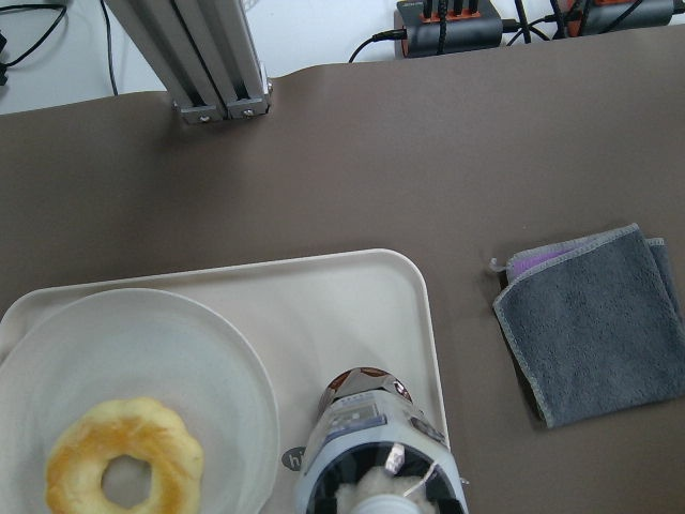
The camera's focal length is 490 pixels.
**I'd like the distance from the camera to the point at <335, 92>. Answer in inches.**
15.5 inches

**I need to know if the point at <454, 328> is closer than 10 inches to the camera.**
No

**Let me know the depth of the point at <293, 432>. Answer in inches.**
14.0 inches

